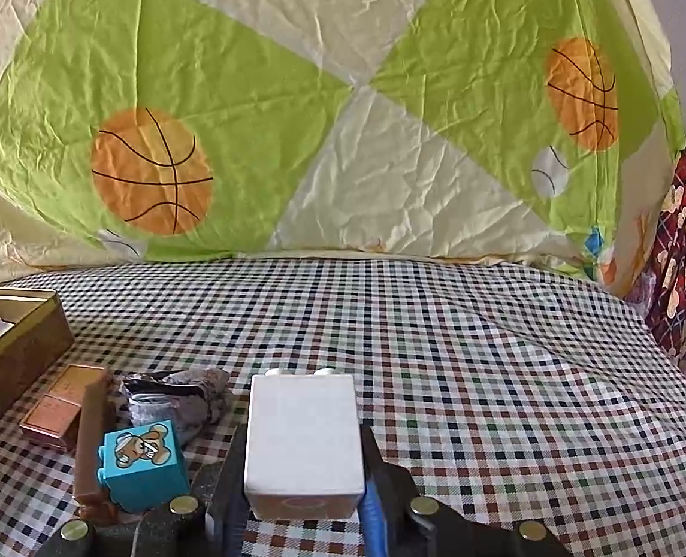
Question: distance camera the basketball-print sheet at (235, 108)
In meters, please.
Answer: 0.356 meters

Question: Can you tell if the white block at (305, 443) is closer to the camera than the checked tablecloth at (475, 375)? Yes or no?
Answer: yes

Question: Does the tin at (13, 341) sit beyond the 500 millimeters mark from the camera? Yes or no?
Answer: no

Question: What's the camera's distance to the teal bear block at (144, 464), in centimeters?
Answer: 13.3 centimeters

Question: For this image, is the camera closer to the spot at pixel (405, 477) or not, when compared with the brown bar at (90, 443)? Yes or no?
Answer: yes

